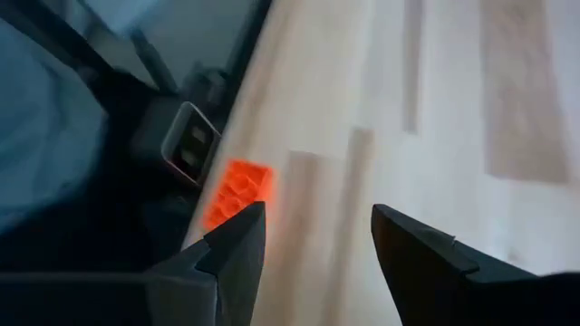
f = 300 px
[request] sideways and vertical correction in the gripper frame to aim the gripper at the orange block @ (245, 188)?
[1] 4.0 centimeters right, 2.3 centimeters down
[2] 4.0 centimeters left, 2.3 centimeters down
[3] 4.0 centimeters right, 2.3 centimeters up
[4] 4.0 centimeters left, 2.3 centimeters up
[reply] 2
